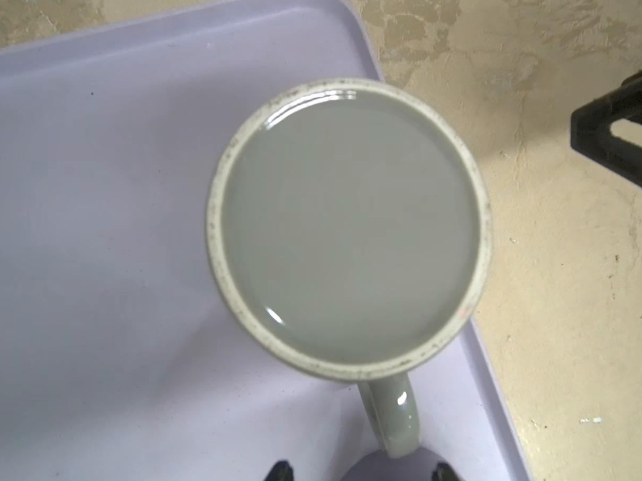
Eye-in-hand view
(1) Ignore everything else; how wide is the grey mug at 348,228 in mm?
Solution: approximately 75 millimeters
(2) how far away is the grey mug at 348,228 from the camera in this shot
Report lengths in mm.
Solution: approximately 95 millimeters
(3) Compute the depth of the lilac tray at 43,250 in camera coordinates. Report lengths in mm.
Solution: approximately 181 millimeters
